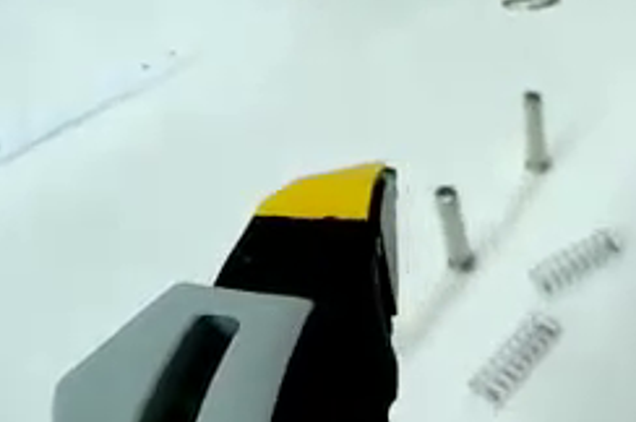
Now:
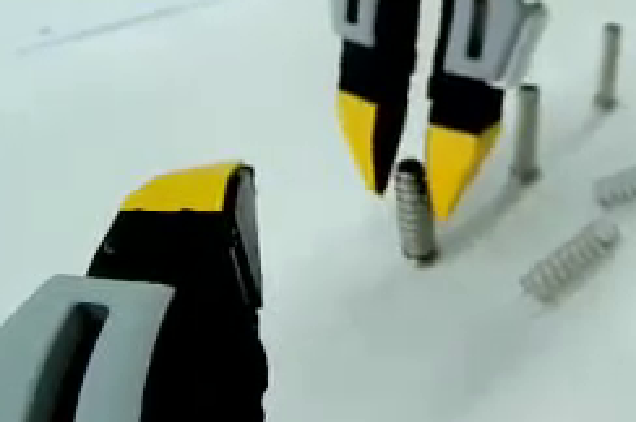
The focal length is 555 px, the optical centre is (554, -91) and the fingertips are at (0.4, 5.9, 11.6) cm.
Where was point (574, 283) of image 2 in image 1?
[521, 378]
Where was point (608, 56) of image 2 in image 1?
[531, 124]
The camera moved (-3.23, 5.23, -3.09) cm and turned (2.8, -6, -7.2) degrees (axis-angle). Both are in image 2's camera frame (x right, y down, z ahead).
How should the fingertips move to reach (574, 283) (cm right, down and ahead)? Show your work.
Same point in image 1: (521, 378)
Lens distortion: too large to triangulate
Estimated depth ≈ 20.6 cm
Right of the camera ≈ 0.9 cm
Down from the camera ≈ 16.7 cm
From the fingertips = (right, down, depth) - fingertips = (0.9, 16.7, 20.6) - (0.4, 5.9, 11.6) = (0.5, 10.8, 9.0) cm
Would closing now pinch that exact spot? no
